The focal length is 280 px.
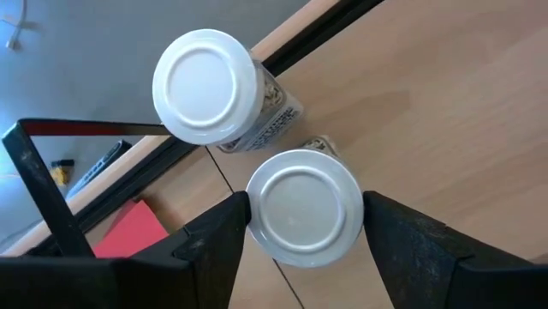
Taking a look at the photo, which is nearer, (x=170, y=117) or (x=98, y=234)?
(x=170, y=117)

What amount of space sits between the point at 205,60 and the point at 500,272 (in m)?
0.095

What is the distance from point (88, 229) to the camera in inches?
11.38

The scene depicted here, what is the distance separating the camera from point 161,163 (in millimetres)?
261

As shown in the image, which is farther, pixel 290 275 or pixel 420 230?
pixel 290 275

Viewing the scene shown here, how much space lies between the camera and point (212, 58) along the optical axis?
0.095 metres

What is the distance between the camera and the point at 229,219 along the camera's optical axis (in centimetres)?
8.2

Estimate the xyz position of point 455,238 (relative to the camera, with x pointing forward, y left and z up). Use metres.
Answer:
(0.067, -0.044, -0.020)

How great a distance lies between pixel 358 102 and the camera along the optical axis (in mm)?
188

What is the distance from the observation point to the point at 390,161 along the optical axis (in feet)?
0.614

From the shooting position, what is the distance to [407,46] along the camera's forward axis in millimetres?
178

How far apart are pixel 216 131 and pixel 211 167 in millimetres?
174

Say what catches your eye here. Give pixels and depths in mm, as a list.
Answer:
- white-lidded spice jar [305,204]: 102 mm

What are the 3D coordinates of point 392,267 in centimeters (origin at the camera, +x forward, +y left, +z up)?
(8.3, -3.5, -3.3)

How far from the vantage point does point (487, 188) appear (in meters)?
0.176

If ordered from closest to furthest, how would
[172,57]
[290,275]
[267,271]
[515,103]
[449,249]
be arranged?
[449,249], [172,57], [515,103], [290,275], [267,271]

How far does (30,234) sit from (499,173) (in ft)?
1.413
